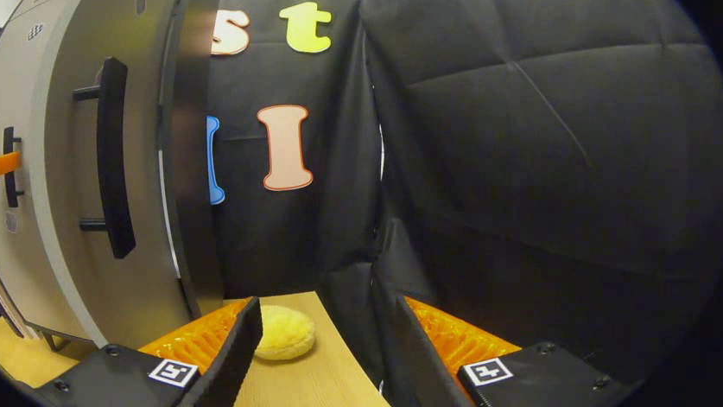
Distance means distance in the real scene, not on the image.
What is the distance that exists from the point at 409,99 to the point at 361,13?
0.25m

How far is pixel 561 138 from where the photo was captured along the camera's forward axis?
186 mm

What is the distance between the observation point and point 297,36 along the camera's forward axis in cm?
37.0

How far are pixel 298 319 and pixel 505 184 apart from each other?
0.25m

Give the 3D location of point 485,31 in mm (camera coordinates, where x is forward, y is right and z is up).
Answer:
(214, 137, 196)

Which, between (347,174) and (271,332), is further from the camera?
(347,174)

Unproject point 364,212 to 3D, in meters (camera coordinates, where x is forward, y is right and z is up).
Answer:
(0.428, 0.006, -0.015)

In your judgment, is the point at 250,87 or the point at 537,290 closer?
the point at 537,290

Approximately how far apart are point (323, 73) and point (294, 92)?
0.06 m

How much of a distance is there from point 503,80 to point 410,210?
223 mm

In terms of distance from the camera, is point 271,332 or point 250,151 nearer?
point 271,332

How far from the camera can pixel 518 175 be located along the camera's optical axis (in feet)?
0.76

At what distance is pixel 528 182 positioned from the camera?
0.22 meters

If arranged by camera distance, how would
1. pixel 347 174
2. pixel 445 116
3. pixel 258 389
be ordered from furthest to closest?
pixel 347 174 > pixel 445 116 > pixel 258 389

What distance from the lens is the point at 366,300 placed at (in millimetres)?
431

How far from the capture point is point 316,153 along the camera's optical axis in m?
0.41

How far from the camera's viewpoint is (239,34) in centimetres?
32.7

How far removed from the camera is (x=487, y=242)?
27.7 cm

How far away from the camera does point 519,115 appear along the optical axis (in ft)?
0.70

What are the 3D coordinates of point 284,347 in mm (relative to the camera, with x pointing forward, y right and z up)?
(224, -68, -158)

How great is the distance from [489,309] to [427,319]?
222 mm

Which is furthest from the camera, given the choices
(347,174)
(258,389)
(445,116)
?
(347,174)

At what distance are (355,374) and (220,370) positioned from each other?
203 mm
